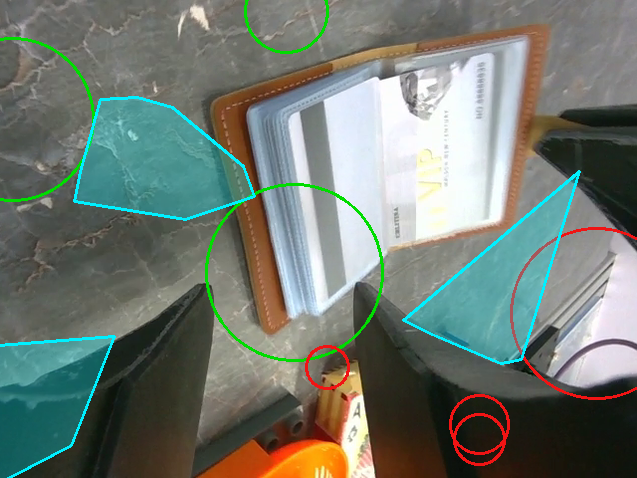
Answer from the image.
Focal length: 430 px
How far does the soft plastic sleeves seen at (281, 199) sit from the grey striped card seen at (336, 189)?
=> 2.7 cm.
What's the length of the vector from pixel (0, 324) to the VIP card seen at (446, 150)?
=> 18.6 cm.
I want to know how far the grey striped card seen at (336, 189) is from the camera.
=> 17.6 cm.
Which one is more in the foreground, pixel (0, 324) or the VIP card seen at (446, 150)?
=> Pixel (0, 324).
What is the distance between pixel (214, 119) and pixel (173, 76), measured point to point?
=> 1.9 cm.
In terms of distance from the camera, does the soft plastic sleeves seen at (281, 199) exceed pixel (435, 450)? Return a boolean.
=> True
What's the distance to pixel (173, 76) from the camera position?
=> 13.0 cm.
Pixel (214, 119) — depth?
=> 14.3 cm.
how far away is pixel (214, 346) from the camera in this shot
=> 17.7 cm.
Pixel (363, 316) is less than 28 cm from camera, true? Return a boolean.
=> True
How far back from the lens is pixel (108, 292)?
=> 13.7 cm.
